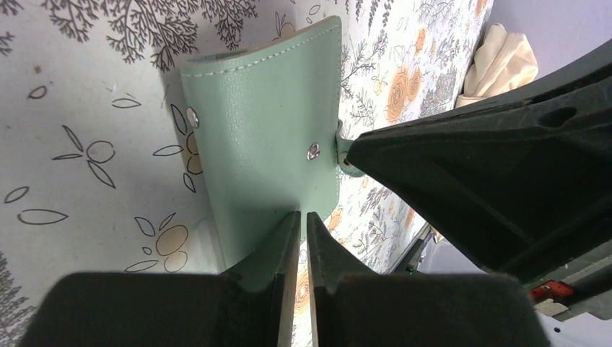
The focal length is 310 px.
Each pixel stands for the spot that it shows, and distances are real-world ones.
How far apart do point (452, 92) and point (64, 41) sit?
455 millimetres

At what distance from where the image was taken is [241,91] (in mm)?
97

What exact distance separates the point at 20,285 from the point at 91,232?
0.02m

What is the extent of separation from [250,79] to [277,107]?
1.6cm

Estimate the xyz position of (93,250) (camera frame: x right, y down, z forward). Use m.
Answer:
(-0.063, 0.022, 0.090)

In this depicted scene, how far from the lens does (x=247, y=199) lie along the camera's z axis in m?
0.12

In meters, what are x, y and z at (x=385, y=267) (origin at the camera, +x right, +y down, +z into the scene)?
(0.101, 0.117, 0.399)

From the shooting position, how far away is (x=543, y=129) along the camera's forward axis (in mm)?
91

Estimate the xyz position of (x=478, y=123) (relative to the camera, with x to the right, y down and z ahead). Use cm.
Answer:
(6.0, -1.9, 10.9)

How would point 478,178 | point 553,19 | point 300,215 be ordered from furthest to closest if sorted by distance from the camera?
point 553,19 → point 300,215 → point 478,178

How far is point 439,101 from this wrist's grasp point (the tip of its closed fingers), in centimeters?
31.1

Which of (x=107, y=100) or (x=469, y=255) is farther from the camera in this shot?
(x=469, y=255)

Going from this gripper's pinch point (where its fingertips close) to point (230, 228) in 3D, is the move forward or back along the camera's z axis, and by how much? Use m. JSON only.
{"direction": "back", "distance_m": 0.030}

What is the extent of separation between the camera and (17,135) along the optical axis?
6.9 cm

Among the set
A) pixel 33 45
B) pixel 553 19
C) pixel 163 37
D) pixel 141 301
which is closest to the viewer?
pixel 141 301

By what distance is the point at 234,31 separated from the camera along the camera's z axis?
4.29 inches

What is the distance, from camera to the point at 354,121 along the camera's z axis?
207mm

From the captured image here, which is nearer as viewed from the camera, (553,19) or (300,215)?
(300,215)

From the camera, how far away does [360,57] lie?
18.9 centimetres

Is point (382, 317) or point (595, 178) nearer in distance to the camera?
point (382, 317)

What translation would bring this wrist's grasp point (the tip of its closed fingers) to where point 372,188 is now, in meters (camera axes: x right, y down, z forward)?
(0.059, -0.009, 0.123)

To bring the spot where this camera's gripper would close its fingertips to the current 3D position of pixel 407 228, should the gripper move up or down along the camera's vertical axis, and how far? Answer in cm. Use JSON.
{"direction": "down", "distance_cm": 5.5}

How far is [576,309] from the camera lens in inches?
4.00

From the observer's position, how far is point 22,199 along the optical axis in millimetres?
73

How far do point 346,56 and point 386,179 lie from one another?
0.08 meters

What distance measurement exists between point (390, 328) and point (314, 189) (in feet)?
0.39

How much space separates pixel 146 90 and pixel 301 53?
0.173 ft
